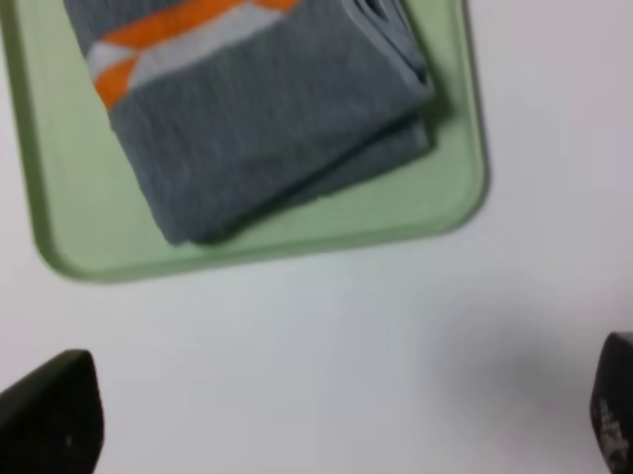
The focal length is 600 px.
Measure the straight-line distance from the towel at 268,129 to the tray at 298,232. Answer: Roughly 2.8 inches
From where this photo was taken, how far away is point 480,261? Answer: Roughly 13.7 inches
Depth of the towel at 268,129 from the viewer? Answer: Roughly 12.3 inches
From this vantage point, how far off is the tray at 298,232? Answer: Roughly 14.0 inches
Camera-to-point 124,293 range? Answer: Roughly 14.7 inches
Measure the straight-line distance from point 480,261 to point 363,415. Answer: Roughly 4.5 inches
